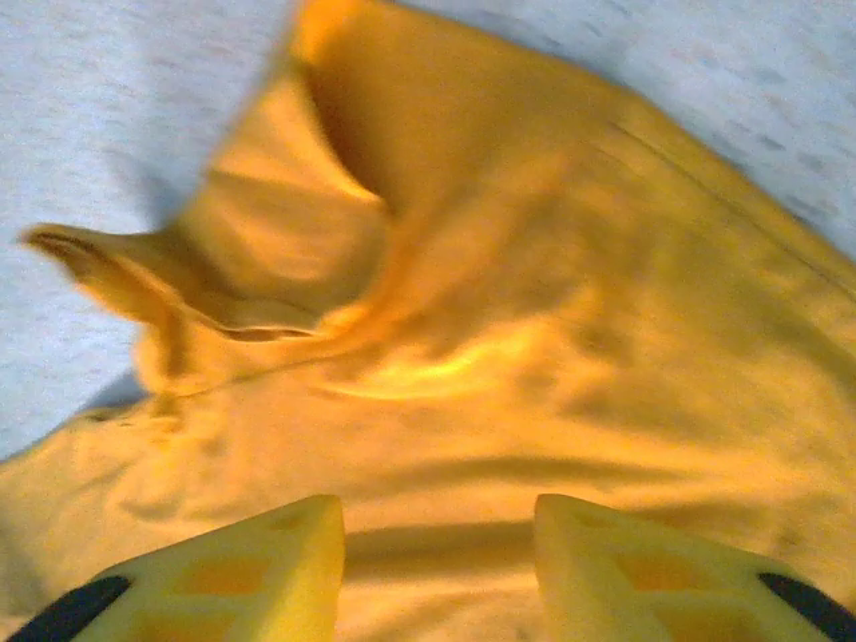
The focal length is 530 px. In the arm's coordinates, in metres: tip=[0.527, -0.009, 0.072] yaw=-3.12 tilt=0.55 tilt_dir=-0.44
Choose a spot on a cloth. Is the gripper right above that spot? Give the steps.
Cloth: at (459, 286)
Going straight down, the gripper lands at: (537, 411)
Offset right in the picture ≈ -0.021 m
Offset up in the picture ≈ 0.034 m
Picture right, in the arm's axes = (cos(yaw), sin(yaw)) = (cos(-3.12), sin(-3.12)) = (-1.000, -0.022)
Picture up, in the arm's axes = (-sin(yaw), cos(yaw)) = (0.022, -1.000)
Move = offset right × picture right + offset up × picture up = -0.021 × (-1.000, -0.022) + 0.034 × (0.022, -1.000) = (0.022, -0.034) m
Goal = tip + move = (0.527, -0.009) + (0.022, -0.034) = (0.549, -0.043) m
Length of the move = √(0.022² + (-0.034)²) = 0.040 m
Lined up (within 0.02 m)? 0.040 ≥ 0.02, so no
